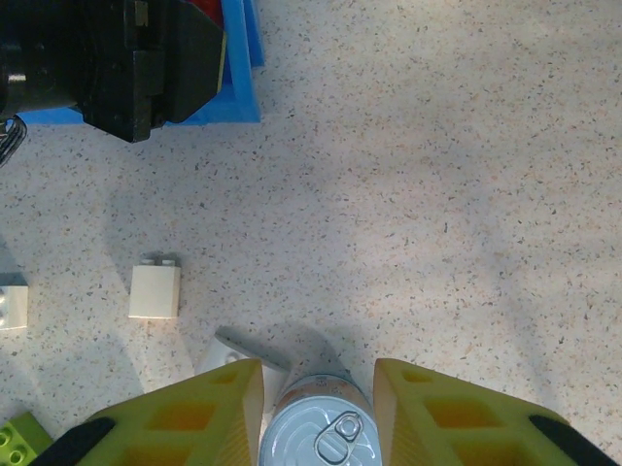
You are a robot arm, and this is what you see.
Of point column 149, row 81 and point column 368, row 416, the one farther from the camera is point column 368, row 416.
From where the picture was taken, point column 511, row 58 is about 31.4 cm away.
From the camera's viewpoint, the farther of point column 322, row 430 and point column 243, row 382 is point column 322, row 430.
